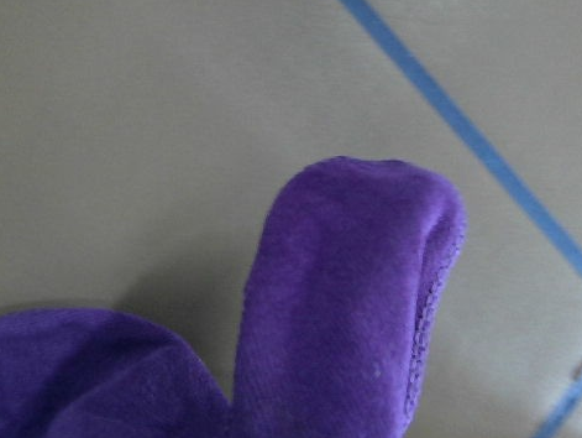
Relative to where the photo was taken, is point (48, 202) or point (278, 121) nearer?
point (48, 202)

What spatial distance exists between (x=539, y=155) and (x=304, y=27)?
0.138 m

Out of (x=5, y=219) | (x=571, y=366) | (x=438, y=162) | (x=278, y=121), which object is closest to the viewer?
(x=5, y=219)

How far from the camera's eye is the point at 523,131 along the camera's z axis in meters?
0.295

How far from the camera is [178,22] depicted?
24.7 cm

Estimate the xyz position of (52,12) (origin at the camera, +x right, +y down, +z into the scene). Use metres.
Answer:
(-0.098, -0.085, 0.233)

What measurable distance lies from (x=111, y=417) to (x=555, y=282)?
0.226 metres

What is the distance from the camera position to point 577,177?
0.999 ft

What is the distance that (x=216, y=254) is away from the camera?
9.90 inches

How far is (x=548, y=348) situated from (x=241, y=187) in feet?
0.589

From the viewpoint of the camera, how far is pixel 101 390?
22.4cm

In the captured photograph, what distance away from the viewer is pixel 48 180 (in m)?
0.232

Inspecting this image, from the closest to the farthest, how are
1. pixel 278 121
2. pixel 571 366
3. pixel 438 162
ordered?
pixel 278 121, pixel 438 162, pixel 571 366

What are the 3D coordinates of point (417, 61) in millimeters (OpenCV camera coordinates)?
(61, -76, 279)

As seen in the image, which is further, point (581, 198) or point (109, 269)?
point (581, 198)

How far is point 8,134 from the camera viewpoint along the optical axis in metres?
0.228

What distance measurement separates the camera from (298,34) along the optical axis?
0.861ft

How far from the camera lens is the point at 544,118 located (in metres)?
0.299

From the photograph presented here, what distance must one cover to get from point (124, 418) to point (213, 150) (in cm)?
11.7

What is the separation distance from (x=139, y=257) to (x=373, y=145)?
120mm

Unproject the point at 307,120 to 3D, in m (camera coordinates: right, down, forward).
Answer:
(0.007, -0.045, 0.263)

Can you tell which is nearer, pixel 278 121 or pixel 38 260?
pixel 38 260

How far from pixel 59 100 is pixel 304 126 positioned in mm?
106
